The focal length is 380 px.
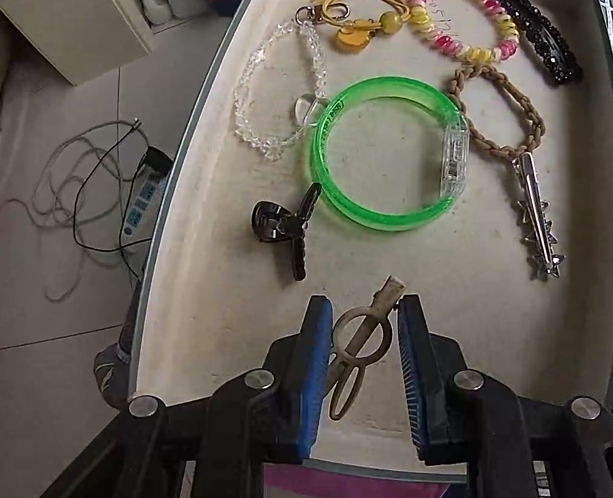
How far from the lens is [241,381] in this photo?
85 millimetres

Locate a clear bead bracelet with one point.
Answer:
[261, 96]

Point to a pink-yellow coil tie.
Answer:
[460,21]

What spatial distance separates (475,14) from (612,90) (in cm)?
10.0

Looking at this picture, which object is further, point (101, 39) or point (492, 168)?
point (101, 39)

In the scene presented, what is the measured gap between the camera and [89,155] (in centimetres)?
86.1

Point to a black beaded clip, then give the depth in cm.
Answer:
(540, 39), 17.4 cm

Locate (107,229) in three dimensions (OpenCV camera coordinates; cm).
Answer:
(-47.5, -3.3, 82.0)

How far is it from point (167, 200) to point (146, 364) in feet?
0.24

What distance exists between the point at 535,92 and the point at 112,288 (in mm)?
867

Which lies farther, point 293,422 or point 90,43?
point 90,43

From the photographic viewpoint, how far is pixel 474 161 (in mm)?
177

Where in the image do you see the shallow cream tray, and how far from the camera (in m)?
[605, 96], 0.154 m

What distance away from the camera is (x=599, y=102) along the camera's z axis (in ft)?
0.52

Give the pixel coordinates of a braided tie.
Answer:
(496, 119)

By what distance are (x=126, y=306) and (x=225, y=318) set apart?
2.352ft

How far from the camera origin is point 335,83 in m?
0.19

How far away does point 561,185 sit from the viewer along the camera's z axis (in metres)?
0.17

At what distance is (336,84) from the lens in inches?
7.56

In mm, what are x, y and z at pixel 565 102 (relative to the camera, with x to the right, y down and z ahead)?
(152, -85, 176)

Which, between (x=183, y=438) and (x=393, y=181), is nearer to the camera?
(x=183, y=438)

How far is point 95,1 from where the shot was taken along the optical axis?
65.5cm

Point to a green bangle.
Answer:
(380,158)
